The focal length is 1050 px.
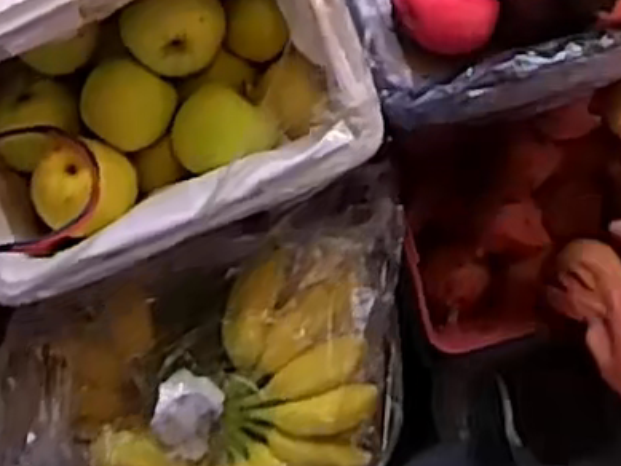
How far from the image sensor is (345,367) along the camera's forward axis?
95.4cm

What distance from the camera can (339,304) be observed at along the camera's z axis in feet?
3.164

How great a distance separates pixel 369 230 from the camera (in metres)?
1.048

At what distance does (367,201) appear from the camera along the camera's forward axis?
103.7 centimetres

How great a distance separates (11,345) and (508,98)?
0.513 m

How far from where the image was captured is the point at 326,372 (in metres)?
0.956

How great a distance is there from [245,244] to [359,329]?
133 mm

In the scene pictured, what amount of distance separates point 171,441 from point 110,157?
25.4cm

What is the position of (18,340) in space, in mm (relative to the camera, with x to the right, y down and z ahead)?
(-274, 100, 1008)

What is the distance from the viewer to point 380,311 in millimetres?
1049

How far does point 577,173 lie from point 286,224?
0.449m

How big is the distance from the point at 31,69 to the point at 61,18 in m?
0.156

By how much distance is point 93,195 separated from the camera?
0.827m

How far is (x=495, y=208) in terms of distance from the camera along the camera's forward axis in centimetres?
125.3

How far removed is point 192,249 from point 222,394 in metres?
0.133

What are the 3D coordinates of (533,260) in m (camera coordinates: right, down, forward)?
(0.274, 0.034, 1.282)

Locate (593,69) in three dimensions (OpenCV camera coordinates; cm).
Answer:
(28.1, -16.3, 102.7)

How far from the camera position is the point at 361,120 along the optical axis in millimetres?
800
